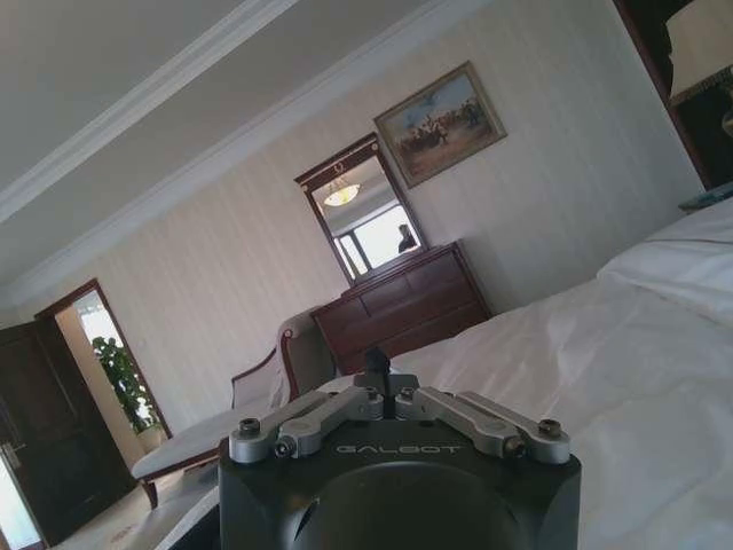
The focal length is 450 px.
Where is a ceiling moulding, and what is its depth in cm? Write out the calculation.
Pixel: (332, 91)
Edge pixels: (237, 129), (252, 152)
Apparent size = √((252 − 237)² + (152 − 129)²) = 27 px
True size ≈ 21.1 cm
Distance = focal length × true size / apparent size = 450 × 21.1 / 27 = 351.7 cm
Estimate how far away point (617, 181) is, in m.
3.019
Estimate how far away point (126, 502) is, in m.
4.044
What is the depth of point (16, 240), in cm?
356.2
